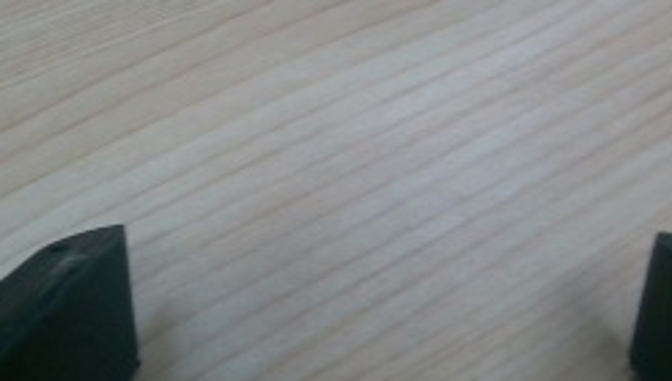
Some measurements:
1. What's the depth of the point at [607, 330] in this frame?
0.102 m
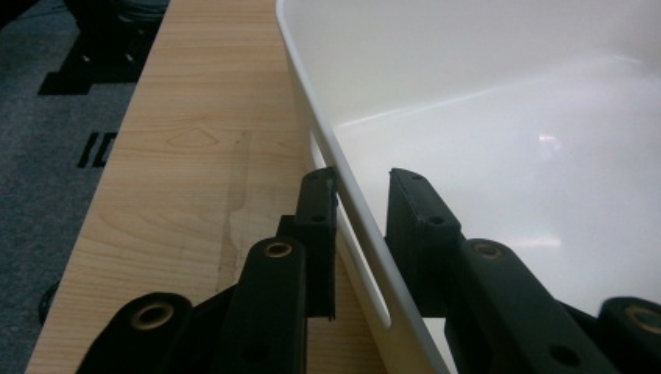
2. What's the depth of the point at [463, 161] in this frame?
0.205 m
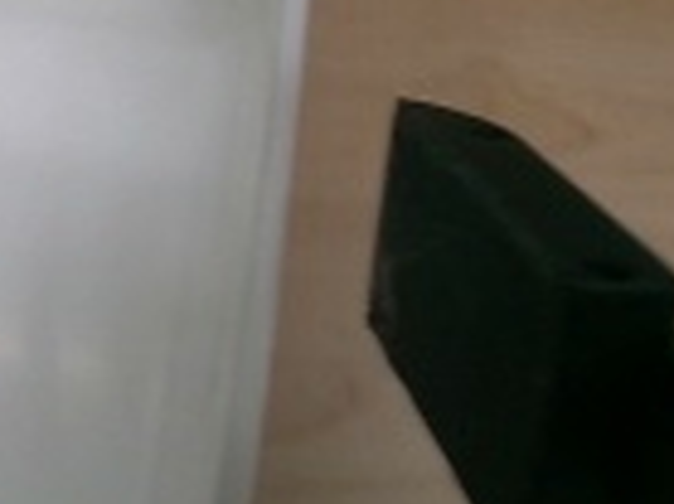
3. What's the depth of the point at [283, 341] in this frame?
0.206 m
